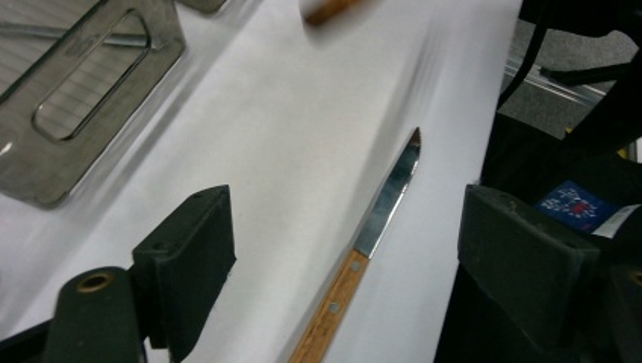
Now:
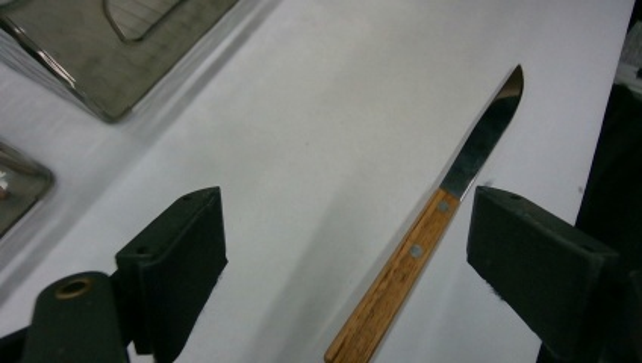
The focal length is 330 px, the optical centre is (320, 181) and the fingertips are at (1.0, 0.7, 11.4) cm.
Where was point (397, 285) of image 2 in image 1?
[320, 338]
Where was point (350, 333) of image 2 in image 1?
out of view
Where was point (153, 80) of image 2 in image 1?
[89, 162]
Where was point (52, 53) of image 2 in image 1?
out of view
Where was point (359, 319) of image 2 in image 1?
out of view
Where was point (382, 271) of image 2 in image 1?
[308, 327]
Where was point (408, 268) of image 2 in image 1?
[328, 323]
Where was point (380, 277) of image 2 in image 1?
[306, 333]
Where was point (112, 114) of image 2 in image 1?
[49, 199]
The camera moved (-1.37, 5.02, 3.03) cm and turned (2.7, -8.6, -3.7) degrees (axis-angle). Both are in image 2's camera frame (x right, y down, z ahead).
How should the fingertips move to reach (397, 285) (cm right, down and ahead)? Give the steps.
Match in image 1: (320, 338)
Lens distortion: small
Corrected for the turn = (320, 338) rotated by (-2.7, 8.6, 3.7) degrees = (359, 360)
Disparity in y = 360 - 285 = 75 px
Pixels from centre = 360 - 181 = 179 px
Depth = (focal length × move down - pixels from centre × move ahead) / disparity = (330 × 5.02 - 179 × 3.03) / 75 = (1656.6 - 542.37) / 75 = 1114.23 / 75 = 14.9 cm
Right of the camera = (x - centre x) × depth / focal length = (397 - 320) × 14.9 / 330 = 3.5 cm
Down from the camera = (y - centre y) × depth / focal length = (285 - 181) × 14.9 / 330 = 4.7 cm
Offset = (right, down, depth) - fingertips = (3.5, 4.7, 14.9) - (1.0, 0.7, 11.4) = (2.5, 4.0, 3.5) cm
Between the fingers? no
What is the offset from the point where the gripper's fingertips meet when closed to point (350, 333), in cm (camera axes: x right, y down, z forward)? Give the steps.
Match in image 1: out of view, so can't triangulate
Depth ≈ 13.7 cm
Right of the camera = (x - centre x) × depth / focal length = (350 - 320) × 13.7 / 330 = 1.2 cm
Down from the camera = (y - centre y) × depth / focal length = (333 - 181) × 13.7 / 330 = 6.3 cm
Offset = (right, down, depth) - fingertips = (1.2, 6.3, 13.7) - (1.0, 0.7, 11.4) = (0.2, 5.6, 2.3) cm
Between the fingers? no
